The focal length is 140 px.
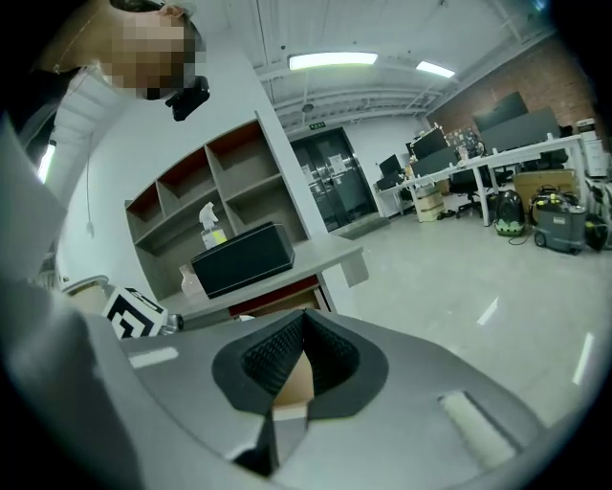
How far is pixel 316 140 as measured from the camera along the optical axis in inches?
121.53

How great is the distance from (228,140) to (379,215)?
349.8cm

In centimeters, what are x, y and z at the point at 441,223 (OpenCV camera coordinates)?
(207.9, -26.6, 175.6)

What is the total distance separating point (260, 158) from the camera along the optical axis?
616 millimetres

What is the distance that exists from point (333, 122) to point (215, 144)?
3280 millimetres

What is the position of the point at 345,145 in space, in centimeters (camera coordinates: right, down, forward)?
(95.0, -232.9, 312.6)

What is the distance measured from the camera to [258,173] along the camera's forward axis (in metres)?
0.625

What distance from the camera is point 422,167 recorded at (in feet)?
5.394

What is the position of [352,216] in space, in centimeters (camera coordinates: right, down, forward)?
(108.5, -57.2, 335.0)

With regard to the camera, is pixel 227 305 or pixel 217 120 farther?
pixel 217 120

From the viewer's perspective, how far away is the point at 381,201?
316.4cm

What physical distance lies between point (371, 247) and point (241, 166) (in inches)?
84.21

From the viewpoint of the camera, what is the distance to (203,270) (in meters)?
0.266

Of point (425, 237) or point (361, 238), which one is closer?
point (425, 237)

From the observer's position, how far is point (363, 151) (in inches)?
120.20

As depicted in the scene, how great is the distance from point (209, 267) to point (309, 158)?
3.513 m

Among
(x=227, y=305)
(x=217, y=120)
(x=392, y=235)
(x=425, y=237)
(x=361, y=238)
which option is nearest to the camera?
(x=227, y=305)

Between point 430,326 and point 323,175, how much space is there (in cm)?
331.1

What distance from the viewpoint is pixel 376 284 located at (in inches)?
51.72

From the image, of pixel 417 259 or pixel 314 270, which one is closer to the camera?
pixel 314 270

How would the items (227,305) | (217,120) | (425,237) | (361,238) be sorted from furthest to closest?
(361,238) → (425,237) → (217,120) → (227,305)

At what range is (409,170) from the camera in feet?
6.589

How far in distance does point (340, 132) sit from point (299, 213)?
372.2cm
